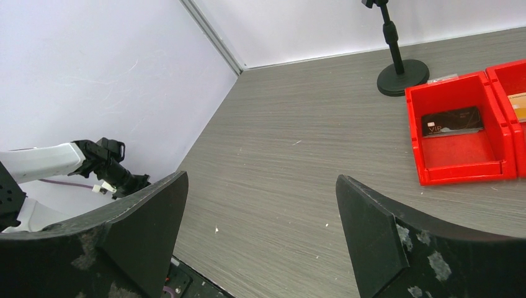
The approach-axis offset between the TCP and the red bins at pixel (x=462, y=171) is 0.150 meters.
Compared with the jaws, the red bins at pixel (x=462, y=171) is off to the right.
